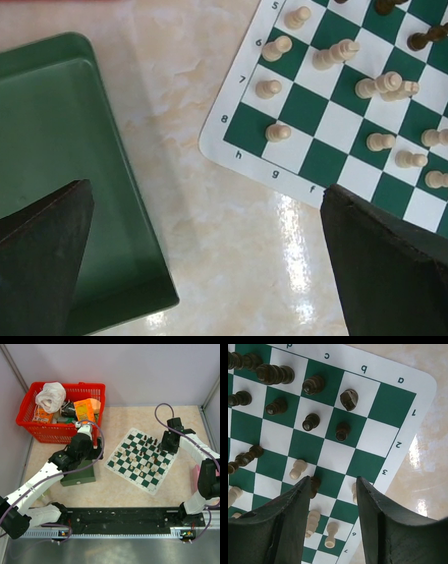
- Find the distance between the board located at column 302, row 107 and the camera. (Unit: mm) No need to be exact. Number only.
= 355
- What's the distance to the table located at column 207, row 234 from the camera position, in mm? No need to be exact. Number only.
= 341
- Is point column 93, row 264 more remote from the camera than point column 391, row 327? Write 1 for yes and 0 for no.
= 1
